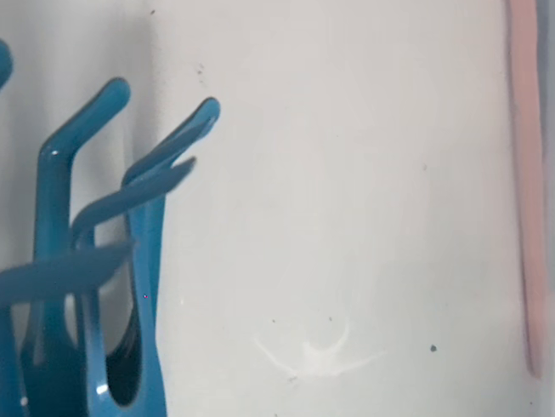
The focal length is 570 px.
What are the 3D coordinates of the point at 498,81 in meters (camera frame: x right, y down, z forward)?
(0.115, -0.066, 0.343)

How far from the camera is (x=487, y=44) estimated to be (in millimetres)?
326

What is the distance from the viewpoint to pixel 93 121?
12.7 centimetres

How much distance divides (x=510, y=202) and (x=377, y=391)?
163 mm

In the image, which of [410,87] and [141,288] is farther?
[410,87]

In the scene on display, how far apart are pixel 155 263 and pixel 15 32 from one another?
6.5cm

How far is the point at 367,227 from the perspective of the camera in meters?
0.24

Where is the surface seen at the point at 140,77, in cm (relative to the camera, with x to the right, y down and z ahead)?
(-3.5, -3.1, 14.1)

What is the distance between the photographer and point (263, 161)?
0.18 metres

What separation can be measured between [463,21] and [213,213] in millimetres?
191

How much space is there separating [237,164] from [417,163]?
0.12m

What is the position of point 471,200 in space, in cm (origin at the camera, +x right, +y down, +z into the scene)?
(9.4, -0.5, 32.4)

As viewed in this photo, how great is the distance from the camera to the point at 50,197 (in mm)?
119

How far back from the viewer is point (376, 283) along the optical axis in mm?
250

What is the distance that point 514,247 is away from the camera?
0.38 meters

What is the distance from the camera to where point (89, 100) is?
0.13m

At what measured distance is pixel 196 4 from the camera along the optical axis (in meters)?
0.15

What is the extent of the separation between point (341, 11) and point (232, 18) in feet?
0.20
